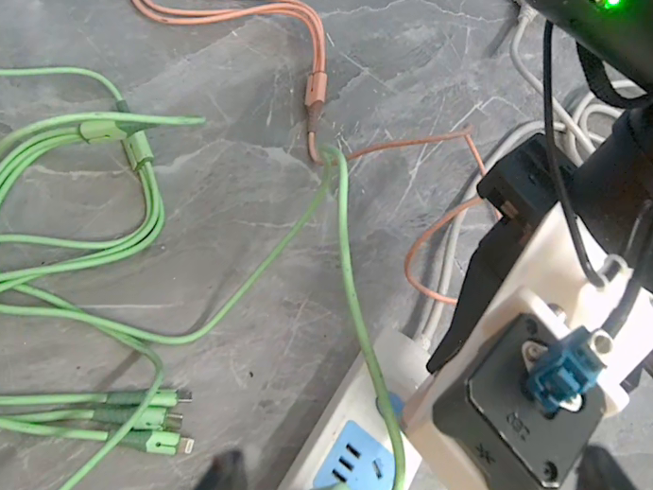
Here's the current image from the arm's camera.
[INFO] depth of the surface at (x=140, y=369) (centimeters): 35.0
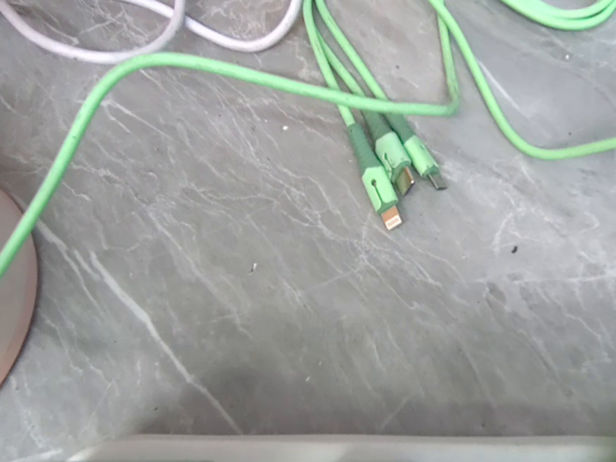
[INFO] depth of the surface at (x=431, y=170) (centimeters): 16.3
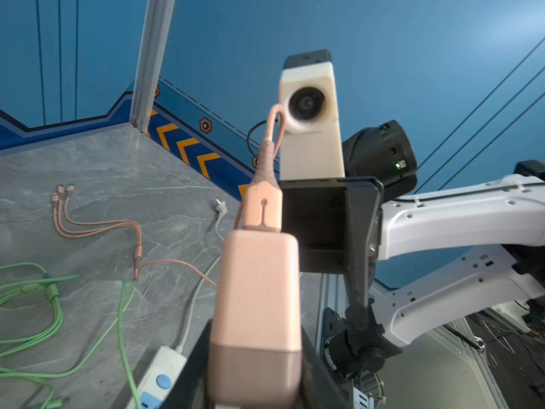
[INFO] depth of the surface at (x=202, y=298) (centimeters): 42.2
